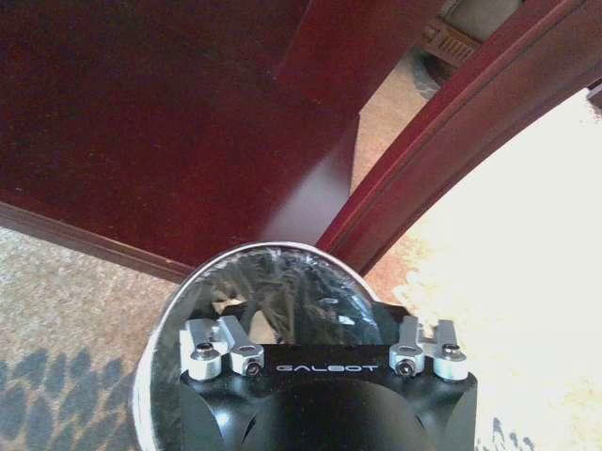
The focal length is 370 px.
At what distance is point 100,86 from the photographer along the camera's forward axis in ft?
1.821

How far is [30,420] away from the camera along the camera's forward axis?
406mm

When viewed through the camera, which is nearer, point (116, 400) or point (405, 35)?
point (116, 400)

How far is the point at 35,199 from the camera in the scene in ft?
1.460

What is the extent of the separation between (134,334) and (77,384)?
0.273 ft

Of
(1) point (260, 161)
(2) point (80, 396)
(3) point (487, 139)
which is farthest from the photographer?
(1) point (260, 161)

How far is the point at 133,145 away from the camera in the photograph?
0.534 m

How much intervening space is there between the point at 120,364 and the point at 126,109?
1.206 ft

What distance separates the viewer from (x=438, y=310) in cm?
72.6

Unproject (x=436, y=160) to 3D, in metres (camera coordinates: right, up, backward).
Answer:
(0.126, 0.062, -0.333)

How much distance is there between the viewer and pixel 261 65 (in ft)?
2.277

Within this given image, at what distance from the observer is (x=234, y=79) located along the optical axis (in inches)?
26.75

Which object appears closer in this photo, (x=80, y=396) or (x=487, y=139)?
(x=487, y=139)

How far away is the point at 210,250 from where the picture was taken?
1.676 ft

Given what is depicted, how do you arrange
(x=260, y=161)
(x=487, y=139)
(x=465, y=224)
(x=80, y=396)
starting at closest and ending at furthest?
(x=487, y=139) → (x=80, y=396) → (x=260, y=161) → (x=465, y=224)

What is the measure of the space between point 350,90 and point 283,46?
0.153m

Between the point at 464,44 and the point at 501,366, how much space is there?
0.829 metres

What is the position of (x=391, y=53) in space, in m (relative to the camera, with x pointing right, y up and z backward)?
(0.168, 0.313, -0.653)

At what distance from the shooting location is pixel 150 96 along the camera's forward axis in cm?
58.6

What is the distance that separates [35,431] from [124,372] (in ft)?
0.334

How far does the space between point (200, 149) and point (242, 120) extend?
0.107 meters

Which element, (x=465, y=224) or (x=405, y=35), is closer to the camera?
(x=405, y=35)

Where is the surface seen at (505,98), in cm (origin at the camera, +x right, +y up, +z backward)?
(15.9, 10.0, -27.9)
